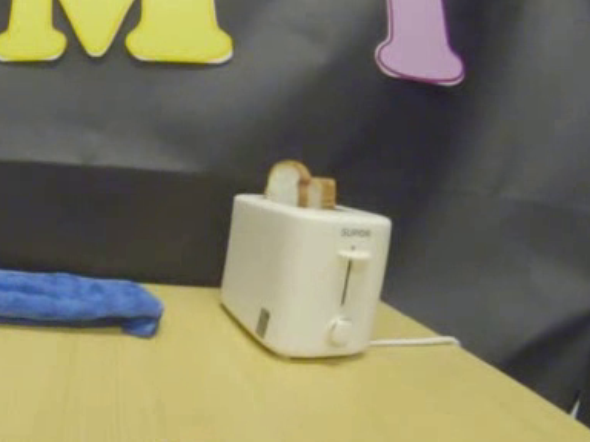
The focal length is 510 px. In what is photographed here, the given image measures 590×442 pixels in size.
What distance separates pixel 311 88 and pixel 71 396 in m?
0.547

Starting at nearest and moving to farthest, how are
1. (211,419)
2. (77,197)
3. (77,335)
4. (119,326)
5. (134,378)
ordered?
(211,419)
(134,378)
(77,335)
(119,326)
(77,197)

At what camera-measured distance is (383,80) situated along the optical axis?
695 mm

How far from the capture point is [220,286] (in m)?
0.717

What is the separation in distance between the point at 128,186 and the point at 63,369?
13.73 inches

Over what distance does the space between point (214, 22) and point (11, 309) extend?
0.523 m

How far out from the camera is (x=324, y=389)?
1.428 feet

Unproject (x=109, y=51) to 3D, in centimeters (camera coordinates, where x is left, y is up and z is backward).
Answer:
(24.3, 28.2, -63.1)

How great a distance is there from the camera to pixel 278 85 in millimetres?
674

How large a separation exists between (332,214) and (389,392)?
204mm

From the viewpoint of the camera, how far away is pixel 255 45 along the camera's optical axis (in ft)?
2.191

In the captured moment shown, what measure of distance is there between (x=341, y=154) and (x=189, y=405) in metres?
0.469

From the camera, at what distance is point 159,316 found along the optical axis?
511mm

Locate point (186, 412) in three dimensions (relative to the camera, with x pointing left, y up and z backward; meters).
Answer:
(0.072, -0.165, -0.343)

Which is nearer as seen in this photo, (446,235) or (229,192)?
(229,192)

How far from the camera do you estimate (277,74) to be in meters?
0.673

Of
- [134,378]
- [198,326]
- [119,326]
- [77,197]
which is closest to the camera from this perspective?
[134,378]

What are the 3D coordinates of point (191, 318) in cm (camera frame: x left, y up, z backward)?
(12.3, -13.4, -57.5)

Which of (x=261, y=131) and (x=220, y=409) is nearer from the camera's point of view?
(x=220, y=409)

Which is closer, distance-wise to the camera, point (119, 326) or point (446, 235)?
point (119, 326)

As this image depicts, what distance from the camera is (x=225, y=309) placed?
2.091 feet

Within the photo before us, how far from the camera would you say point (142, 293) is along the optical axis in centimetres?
57.3

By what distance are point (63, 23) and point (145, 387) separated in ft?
1.928
